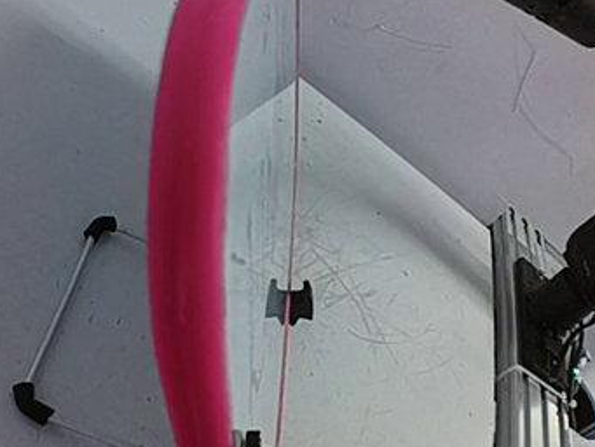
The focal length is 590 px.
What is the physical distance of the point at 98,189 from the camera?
16.34 inches

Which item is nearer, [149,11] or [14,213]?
[14,213]

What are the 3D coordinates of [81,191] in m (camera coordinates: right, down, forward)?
(-0.154, -0.022, 0.403)

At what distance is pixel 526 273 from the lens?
0.714 metres

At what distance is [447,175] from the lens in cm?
80.9

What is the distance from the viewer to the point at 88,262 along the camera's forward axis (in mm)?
368

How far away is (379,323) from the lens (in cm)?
51.0

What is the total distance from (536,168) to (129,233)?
1.915 feet

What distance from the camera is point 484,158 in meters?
0.785

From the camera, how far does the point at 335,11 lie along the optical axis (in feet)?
2.376

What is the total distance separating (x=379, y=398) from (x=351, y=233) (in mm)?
184

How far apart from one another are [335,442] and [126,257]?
0.193 metres

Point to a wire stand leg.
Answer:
(56, 318)

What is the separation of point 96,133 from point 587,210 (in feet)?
2.195

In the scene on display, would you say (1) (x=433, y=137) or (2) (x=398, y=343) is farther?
(1) (x=433, y=137)

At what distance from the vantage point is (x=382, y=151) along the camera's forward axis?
755mm

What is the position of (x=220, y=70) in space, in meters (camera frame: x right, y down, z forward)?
(-0.007, -0.013, 0.051)

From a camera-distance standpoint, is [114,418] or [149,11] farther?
[149,11]
